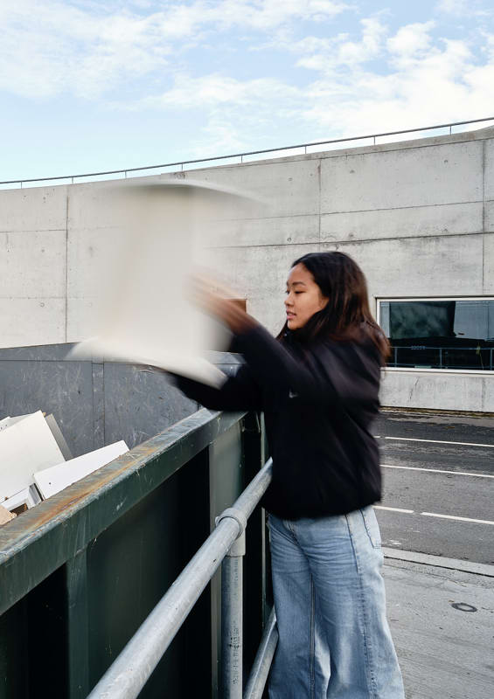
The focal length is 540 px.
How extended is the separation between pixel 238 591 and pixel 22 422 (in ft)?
5.76

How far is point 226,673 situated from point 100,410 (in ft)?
6.24

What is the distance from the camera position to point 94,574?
1.06m

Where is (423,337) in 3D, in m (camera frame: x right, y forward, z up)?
(4.13, 12.64, 0.28)

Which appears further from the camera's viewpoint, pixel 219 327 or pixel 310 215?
pixel 310 215

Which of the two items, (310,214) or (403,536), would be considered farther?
(310,214)

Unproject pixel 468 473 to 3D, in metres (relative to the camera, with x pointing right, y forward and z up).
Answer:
(3.01, 7.35, -1.68)

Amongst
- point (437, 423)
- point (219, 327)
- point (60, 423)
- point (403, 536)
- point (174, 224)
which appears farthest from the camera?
point (437, 423)

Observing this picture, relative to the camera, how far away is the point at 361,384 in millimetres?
1576

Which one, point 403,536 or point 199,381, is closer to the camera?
point 199,381

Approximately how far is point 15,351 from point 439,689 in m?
2.97

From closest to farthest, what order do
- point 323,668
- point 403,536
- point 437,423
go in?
point 323,668 → point 403,536 → point 437,423

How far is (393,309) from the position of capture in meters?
13.0

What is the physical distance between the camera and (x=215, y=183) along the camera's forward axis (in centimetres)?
120

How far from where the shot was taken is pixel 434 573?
3846 millimetres

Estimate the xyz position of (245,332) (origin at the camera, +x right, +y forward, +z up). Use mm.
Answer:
(-5, 1478, 47)

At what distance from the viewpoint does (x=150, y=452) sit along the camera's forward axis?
126cm

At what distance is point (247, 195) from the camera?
1262 millimetres

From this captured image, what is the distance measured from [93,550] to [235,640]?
617 millimetres

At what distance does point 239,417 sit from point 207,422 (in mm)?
360

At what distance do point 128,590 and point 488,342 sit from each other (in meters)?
12.3

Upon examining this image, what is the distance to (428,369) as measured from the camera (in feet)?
41.6

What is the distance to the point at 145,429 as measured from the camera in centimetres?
296
